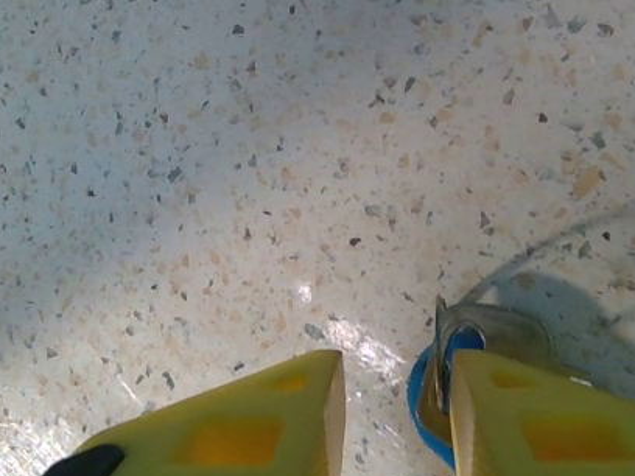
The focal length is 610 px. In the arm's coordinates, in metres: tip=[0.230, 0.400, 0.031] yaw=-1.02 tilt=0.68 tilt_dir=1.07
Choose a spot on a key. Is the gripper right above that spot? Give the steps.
Key: at (430, 411)
Where the gripper would land: (431, 360)
Error right in the image ≈ 0.000 m
Error up in the image ≈ -0.008 m
Image right, in the arm's axes = (cos(yaw), sin(yaw)) = (cos(-1.02), sin(-1.02)) = (0.523, -0.852)
Image up, in the arm's axes = (-sin(yaw), cos(yaw)) = (0.852, 0.523)
Move = error right × image right + error up × image up = 0.000 × (0.523, -0.852) + (-0.008) × (0.852, 0.523) = (-0.007, -0.004) m
New position = tip + move = (0.230, 0.400) + (-0.007, -0.004) = (0.223, 0.396) m
Length of the move = √((-0.007)² + (-0.004)²) = 0.008 m
Lined up (within 0.02 m)? 0.008 < 0.02, so yes
